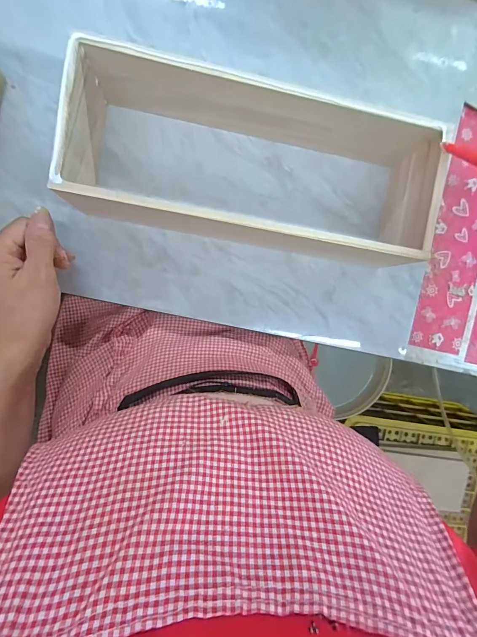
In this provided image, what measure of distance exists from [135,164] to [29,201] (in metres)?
0.12

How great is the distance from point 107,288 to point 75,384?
12.1 cm

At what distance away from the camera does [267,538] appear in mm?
170

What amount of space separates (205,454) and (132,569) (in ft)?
0.20

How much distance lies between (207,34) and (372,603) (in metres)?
0.49

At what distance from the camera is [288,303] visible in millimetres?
390

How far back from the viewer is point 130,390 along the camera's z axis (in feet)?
1.17

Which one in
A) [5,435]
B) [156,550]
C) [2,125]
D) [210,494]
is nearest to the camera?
[156,550]

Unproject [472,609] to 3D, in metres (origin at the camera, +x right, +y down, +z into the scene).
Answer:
(0.115, 0.143, 0.164)

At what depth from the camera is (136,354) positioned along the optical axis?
0.38 m

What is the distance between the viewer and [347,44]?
377 mm

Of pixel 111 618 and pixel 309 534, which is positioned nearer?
pixel 111 618

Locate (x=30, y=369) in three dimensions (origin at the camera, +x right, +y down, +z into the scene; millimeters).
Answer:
(-185, 46, 298)

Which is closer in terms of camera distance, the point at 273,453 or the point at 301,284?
the point at 273,453

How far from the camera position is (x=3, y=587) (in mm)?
140

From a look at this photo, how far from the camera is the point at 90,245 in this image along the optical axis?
36.4cm

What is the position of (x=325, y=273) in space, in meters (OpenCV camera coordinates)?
(0.103, -0.053, 0.395)

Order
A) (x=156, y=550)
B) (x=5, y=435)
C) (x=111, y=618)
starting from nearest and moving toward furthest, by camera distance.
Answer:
(x=111, y=618) < (x=156, y=550) < (x=5, y=435)

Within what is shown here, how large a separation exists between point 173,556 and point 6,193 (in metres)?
0.38

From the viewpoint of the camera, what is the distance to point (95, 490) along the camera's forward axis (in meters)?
0.17

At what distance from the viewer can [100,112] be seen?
33.7 centimetres

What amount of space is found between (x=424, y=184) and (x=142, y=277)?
0.991 ft

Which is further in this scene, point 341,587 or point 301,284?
point 301,284
